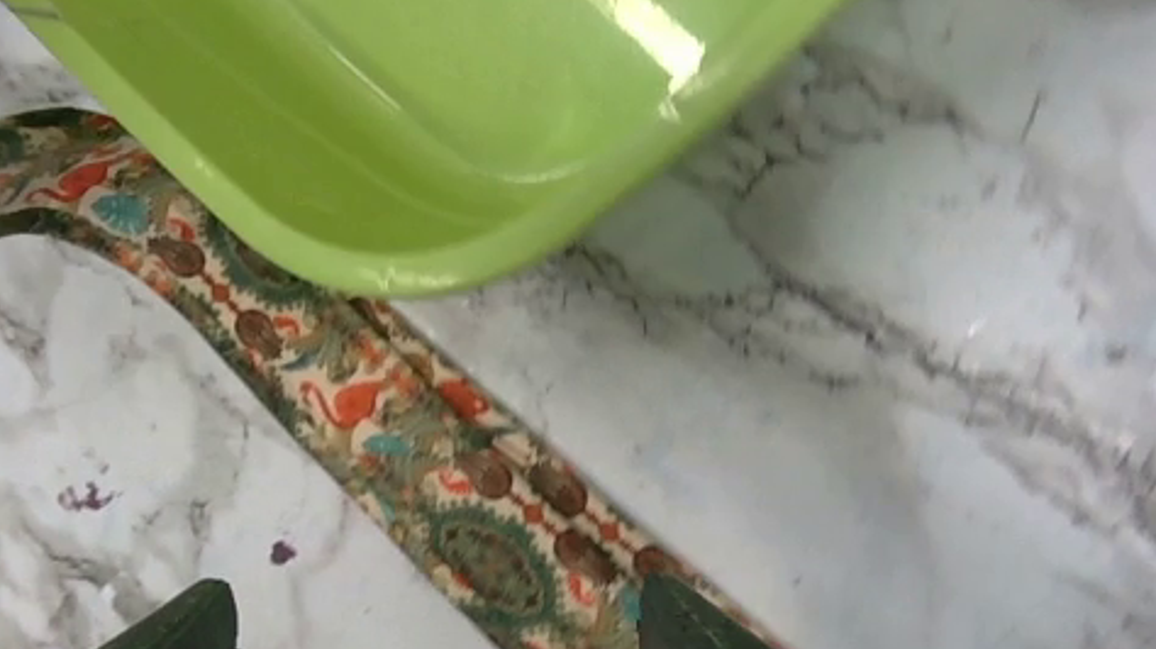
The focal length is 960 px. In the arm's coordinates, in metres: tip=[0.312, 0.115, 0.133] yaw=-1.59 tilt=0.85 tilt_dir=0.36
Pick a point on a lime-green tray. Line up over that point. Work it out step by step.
Lime-green tray: pixel (406, 76)
Where the gripper would land: (625, 504)
Error right in the picture ≈ -0.059 m
Error up in the picture ≈ 0.117 m
Picture right, in the arm's axes = (cos(yaw), sin(yaw)) = (cos(-1.59), sin(-1.59)) = (-0.019, -1.000)
Picture up, in the arm's axes = (-sin(yaw), cos(yaw)) = (1.000, -0.019)
Move = error right × picture right + error up × picture up = -0.059 × (-0.019, -1.000) + 0.117 × (1.000, -0.019) = (0.118, 0.057) m
Goal = tip + move = (0.312, 0.115) + (0.118, 0.057) = (0.430, 0.172) m
Distance to move = √(0.118² + 0.057²) = 0.131 m
Lined up before the move (within 0.02 m)? 0.131 ≥ 0.02, so no
